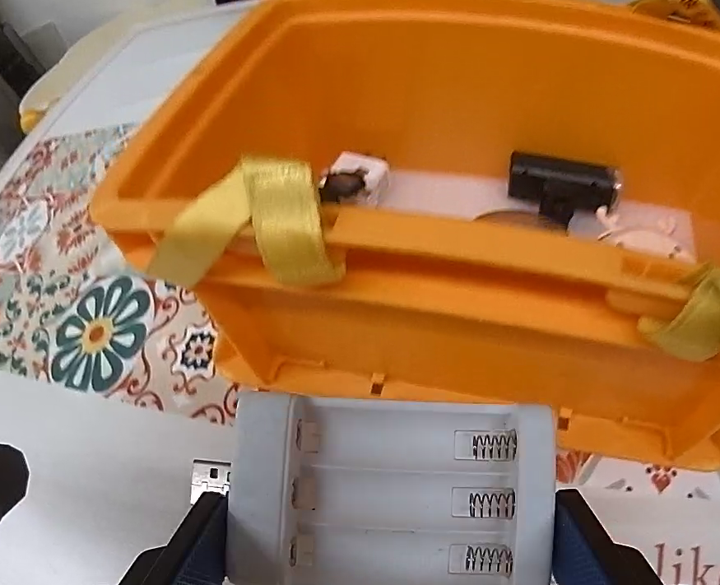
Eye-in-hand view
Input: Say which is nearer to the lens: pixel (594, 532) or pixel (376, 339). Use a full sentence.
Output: Looking at pixel (594, 532) and pixel (376, 339), what sits nearer the lens is pixel (594, 532).
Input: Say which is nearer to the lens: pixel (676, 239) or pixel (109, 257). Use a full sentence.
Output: Looking at pixel (676, 239) and pixel (109, 257), what sits nearer the lens is pixel (676, 239).
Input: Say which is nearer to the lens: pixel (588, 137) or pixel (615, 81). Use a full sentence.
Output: Looking at pixel (588, 137) and pixel (615, 81), what sits nearer the lens is pixel (615, 81).
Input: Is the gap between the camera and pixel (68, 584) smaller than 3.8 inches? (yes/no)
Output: no
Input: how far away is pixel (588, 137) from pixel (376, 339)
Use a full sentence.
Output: The straight-line distance between pixel (376, 339) and pixel (588, 137) is 7 inches.
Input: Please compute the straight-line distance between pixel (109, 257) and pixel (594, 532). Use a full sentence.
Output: Between pixel (109, 257) and pixel (594, 532), the distance is 15 inches.
